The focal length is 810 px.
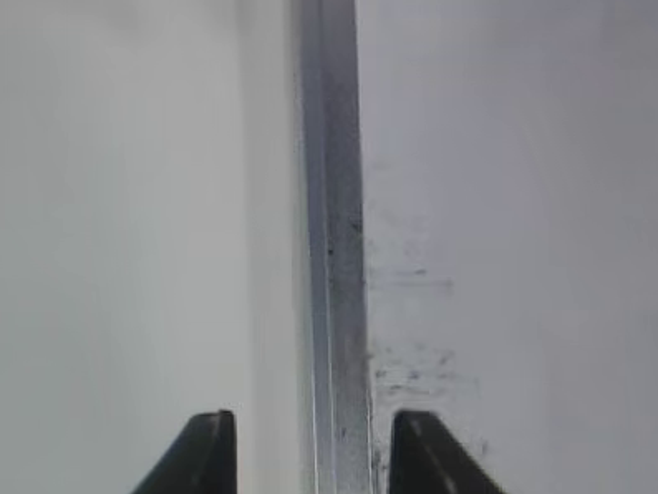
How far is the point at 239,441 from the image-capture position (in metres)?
0.25

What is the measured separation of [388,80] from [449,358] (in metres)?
0.09

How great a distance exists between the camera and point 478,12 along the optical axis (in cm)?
25.1

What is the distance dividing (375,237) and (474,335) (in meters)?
0.04

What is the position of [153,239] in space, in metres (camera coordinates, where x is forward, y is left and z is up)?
(0.245, 0.053, 0.002)

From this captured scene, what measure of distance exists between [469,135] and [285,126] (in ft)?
0.18

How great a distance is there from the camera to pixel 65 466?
0.24 meters

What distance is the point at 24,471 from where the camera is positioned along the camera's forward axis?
0.789 feet

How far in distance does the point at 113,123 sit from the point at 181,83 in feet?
0.08

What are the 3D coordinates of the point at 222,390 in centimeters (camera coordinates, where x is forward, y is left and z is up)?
(24.8, 3.3, -4.4)

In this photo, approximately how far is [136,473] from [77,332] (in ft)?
0.15

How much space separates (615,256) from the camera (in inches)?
10.09

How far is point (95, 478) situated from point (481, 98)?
164 millimetres

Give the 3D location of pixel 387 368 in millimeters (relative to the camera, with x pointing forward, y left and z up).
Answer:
(249, -18, -37)

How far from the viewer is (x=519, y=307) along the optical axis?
9.95 inches

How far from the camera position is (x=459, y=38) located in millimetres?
251

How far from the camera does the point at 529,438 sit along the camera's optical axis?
0.25 metres

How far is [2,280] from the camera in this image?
24.0 cm
